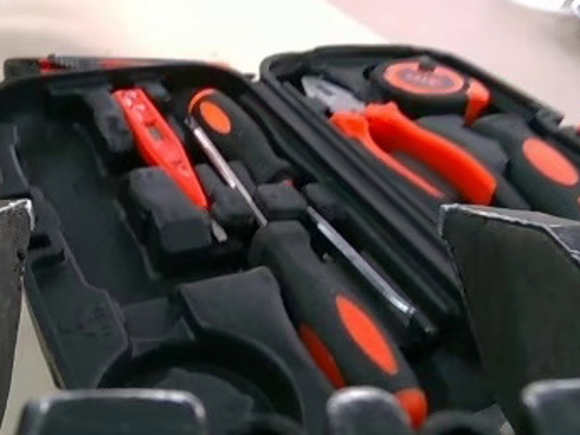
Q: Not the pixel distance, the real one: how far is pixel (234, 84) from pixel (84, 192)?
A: about 114 mm
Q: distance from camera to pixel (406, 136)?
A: about 337 mm
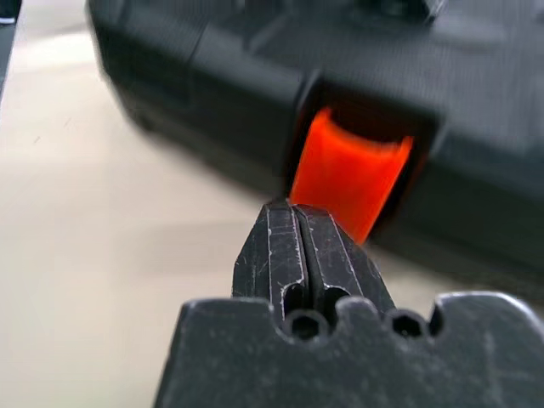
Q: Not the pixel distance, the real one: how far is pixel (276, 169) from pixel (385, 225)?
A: about 41 mm
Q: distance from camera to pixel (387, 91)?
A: about 92 mm
